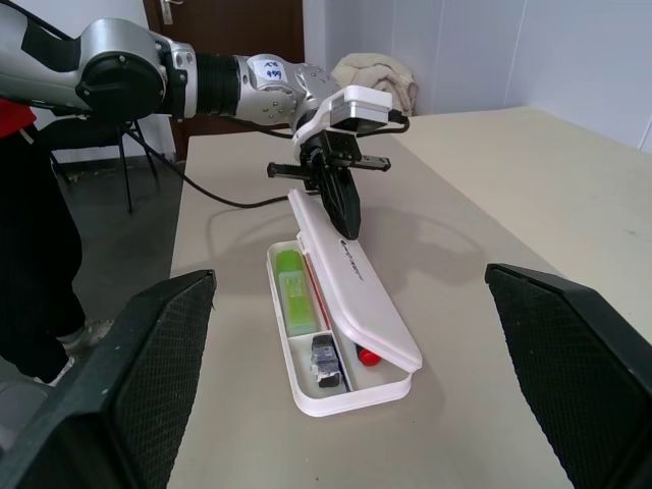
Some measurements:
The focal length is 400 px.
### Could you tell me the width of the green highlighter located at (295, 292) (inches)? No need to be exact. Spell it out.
One inch

